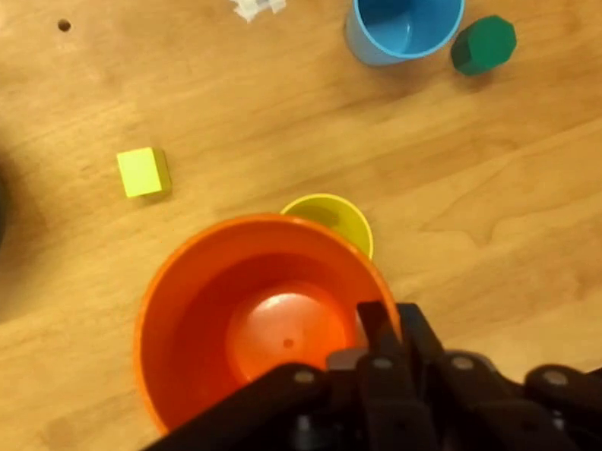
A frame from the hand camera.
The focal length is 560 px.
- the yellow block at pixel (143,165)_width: 3.6 cm.
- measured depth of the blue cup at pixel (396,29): 46.4 cm.
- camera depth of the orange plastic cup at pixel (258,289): 22.1 cm.
